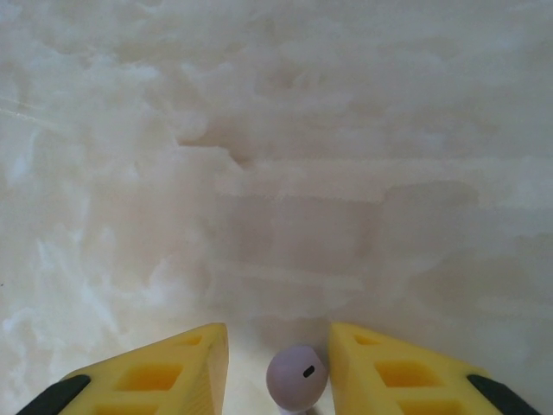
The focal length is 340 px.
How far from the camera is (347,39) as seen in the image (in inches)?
3.79

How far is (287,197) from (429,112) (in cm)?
4.4

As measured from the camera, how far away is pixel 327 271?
96 millimetres

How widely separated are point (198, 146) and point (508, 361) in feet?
0.342

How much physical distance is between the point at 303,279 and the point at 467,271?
0.042m

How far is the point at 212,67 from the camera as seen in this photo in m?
0.112

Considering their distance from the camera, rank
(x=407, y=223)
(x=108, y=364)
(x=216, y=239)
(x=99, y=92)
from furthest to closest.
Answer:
(x=99, y=92), (x=216, y=239), (x=407, y=223), (x=108, y=364)

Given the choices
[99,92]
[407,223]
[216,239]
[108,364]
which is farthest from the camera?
[99,92]

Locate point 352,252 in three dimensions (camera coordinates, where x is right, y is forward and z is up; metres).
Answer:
(0.021, 0.093, -0.011)

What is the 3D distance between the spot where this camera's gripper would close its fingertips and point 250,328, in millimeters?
13

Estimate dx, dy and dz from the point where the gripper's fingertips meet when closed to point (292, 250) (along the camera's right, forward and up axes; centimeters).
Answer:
(0.4, 0.6, 2.4)

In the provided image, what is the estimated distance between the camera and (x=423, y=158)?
0.088 meters

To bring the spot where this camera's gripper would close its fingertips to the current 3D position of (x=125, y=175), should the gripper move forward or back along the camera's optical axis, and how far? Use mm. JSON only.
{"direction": "forward", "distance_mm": 30}

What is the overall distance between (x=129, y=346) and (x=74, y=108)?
9.4 cm

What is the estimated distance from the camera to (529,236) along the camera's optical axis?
0.079 m

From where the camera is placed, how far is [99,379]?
6.3cm

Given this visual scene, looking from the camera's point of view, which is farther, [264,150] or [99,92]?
[99,92]

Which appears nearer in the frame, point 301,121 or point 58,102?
point 301,121

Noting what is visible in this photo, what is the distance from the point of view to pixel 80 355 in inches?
5.04

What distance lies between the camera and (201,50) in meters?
0.114

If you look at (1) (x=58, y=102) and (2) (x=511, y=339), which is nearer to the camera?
(2) (x=511, y=339)

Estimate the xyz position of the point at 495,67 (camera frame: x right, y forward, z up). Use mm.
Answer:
(54, 83, 36)

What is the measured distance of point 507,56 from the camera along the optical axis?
0.082m

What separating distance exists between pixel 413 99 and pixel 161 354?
87mm

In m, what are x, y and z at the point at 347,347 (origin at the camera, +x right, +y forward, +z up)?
(0.016, 0.076, -0.030)

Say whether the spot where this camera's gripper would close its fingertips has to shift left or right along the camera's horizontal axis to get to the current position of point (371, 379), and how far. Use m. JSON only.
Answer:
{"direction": "right", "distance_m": 0.017}

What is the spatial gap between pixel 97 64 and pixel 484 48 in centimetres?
13.1
